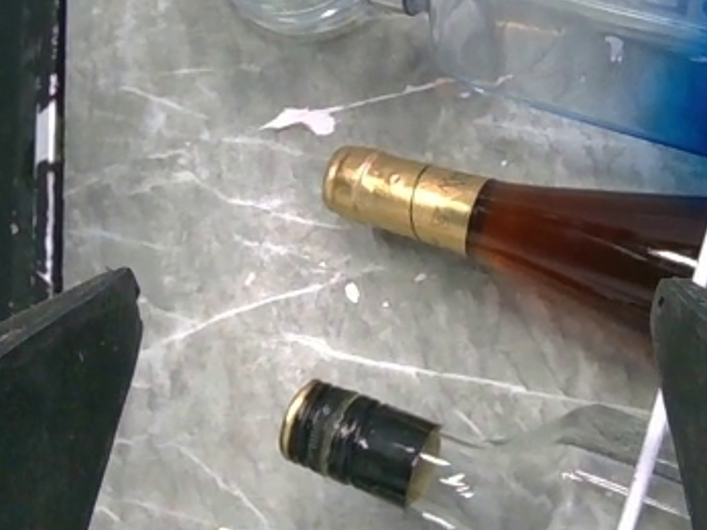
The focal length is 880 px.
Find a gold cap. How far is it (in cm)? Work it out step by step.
Location: (399, 193)
Endpoints: (390, 229), (411, 161)
Apparent size = √((411 − 390)² + (229 − 161)²) = 71 px
Real size ≈ 2.6 cm
Distance from the camera = focal length × real size / apparent size = 880 × 2.6 / 71 = 32.2 cm
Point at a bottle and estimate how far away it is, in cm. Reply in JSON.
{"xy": [525, 492], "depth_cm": 25.1}
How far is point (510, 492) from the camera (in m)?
0.255
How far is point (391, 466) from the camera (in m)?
0.276
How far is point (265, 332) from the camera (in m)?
0.365
